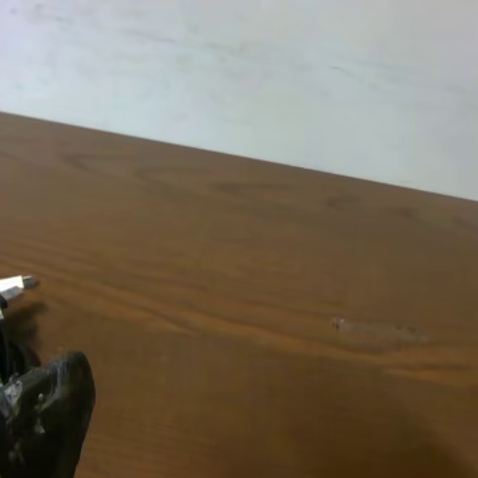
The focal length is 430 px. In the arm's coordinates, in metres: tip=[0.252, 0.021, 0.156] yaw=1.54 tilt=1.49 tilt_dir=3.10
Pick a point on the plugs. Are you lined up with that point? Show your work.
Plugs: pixel (9, 284)
Going straight down, the gripper lands: below the image
Gap right in the image ≈ -0.204 m
Gap up in the image ≈ 0.197 m
Image right, in the arm's axes = (cos(yaw), sin(yaw)) = (cos(1.54), sin(1.54)) = (0.031, 1.000)
Image up, in the arm's axes = (-sin(yaw), cos(yaw)) = (-1.000, 0.031)
Move = gap right * image right + gap up * image up = -0.204 * (0.031, 1.000) + 0.197 * (-1.000, 0.031) = (-0.203, -0.198) m
Goal = tip + move = (0.252, 0.021) + (-0.203, -0.198) = (0.049, -0.177) m
Distance to move = sqrt((-0.203)^2 + (-0.198)^2) = 0.284 m
Lined up (within 0.02 m)? 0.284 >= 0.02, so no
